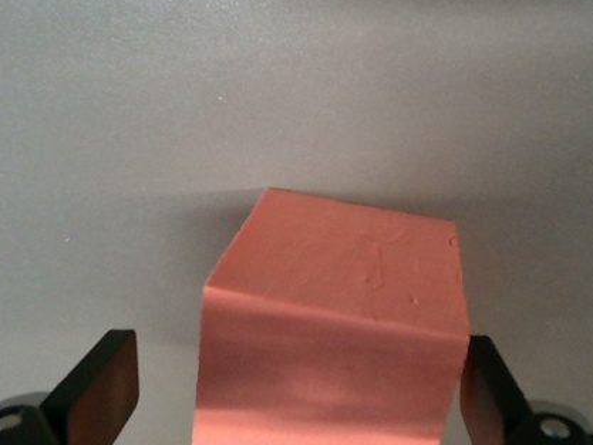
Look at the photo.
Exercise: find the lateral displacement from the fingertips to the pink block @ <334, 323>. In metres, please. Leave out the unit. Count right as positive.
+0.011
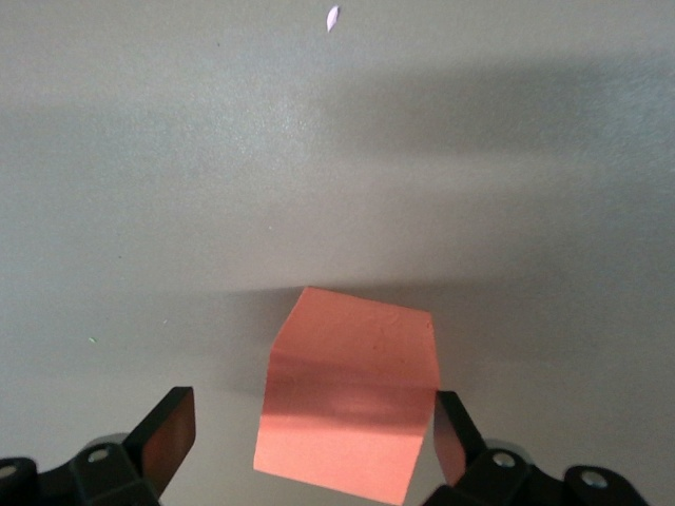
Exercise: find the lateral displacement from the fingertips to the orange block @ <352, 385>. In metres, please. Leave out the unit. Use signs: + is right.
+0.015
